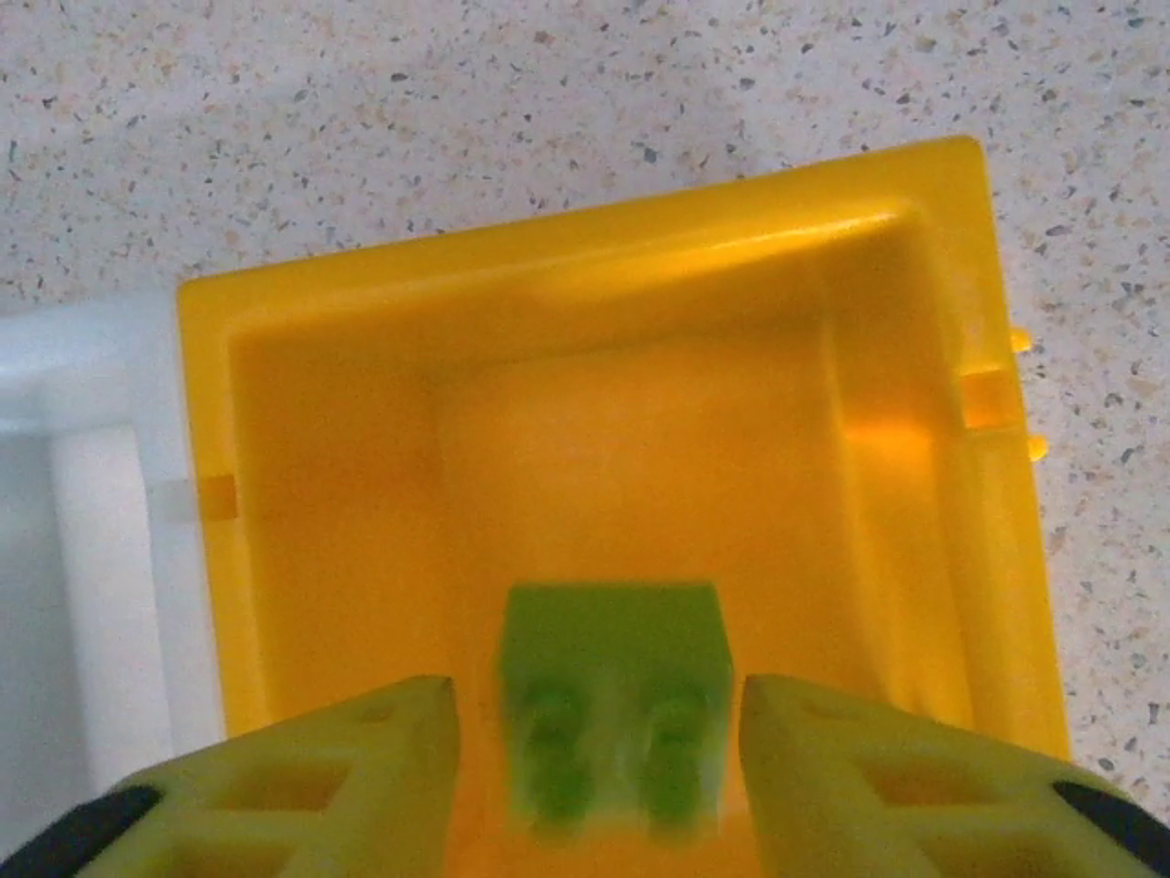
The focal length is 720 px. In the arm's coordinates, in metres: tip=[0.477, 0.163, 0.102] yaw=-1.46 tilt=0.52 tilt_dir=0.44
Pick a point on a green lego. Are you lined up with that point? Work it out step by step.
Green lego: pixel (615, 672)
Spot straight below the gripper: (606, 697)
Gap right in the image ~ 0.001 m
Gap up in the image ~ 0.004 m
Image right, in the arm's axes = (cos(yaw), sin(yaw)) = (cos(-1.46), sin(-1.46)) = (0.111, -0.994)
Image up, in the arm's axes = (-sin(yaw), cos(yaw)) = (0.994, 0.111)
Move = gap right * image right + gap up * image up = 0.001 * (0.111, -0.994) + 0.004 * (0.994, 0.111) = (0.004, -0.001) m
Target = tip + move = (0.477, 0.163) + (0.004, -0.001) = (0.481, 0.162) m
Length of the move = sqrt(0.004**2 + (-0.001)**2) = 0.004 m
Lined up (within 0.02 m)? 0.004 < 0.02, so yes
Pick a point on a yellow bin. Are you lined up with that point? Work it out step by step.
Yellow bin: pixel (744, 385)
Spot straight below the gripper: (606, 697)
Gap right in the image ~ 0.022 m
Gap up in the image ~ 0.052 m
Image right, in the arm's axes = (cos(yaw), sin(yaw)) = (cos(-1.46), sin(-1.46)) = (0.111, -0.994)
Image up, in the arm's axes = (-sin(yaw), cos(yaw)) = (0.994, 0.111)
Move = gap right * image right + gap up * image up = 0.022 * (0.111, -0.994) + 0.052 * (0.994, 0.111) = (0.054, -0.016) m
Target = tip + move = (0.477, 0.163) + (0.054, -0.016) = (0.531, 0.147) m
Length of the move = sqrt(0.054**2 + (-0.016)**2) = 0.056 m
Lined up (within 0.02 m)? 0.056 >= 0.02, so no
